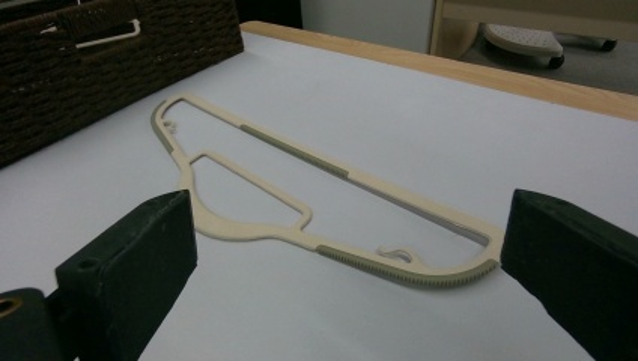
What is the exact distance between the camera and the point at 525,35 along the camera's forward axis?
158.7 centimetres

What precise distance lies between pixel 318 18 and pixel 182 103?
1.439m

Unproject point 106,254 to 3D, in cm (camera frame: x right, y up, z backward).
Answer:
(-4.0, -1.4, -6.1)

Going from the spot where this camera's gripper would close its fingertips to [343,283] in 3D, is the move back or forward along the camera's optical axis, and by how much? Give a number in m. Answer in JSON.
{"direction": "forward", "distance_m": 0.106}

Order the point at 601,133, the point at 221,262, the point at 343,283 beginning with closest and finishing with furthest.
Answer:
the point at 343,283 < the point at 221,262 < the point at 601,133

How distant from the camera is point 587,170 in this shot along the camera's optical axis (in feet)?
0.879

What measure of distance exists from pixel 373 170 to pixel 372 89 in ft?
0.488

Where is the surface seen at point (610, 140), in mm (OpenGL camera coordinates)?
(261, 35, -291)

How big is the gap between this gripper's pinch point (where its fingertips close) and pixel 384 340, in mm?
120

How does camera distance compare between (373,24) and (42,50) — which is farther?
(373,24)

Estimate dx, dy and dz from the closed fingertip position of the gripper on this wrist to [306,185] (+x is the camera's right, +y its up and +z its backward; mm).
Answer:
(-20, 2, -179)

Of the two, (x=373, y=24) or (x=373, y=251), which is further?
(x=373, y=24)

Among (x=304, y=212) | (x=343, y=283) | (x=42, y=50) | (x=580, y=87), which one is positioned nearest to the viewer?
(x=343, y=283)

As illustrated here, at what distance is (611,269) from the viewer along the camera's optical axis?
0.207 feet

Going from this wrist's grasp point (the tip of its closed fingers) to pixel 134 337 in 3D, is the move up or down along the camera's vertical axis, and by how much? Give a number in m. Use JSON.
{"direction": "down", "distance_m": 0.025}

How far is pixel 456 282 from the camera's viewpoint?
0.208 m

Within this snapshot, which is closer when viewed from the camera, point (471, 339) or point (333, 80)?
point (471, 339)

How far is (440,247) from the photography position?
0.758ft

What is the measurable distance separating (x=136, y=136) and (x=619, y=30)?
142.7 centimetres

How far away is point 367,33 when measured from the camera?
61.18 inches

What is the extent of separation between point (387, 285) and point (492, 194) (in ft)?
0.392

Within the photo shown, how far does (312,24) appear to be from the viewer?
5.571ft

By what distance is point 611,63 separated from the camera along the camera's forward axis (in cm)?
152.7

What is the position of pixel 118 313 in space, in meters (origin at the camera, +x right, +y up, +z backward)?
(-0.037, -0.025, -0.061)

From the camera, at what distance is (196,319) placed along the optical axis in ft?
0.690

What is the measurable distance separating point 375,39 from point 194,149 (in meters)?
1.418

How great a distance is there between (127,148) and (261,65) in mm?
223
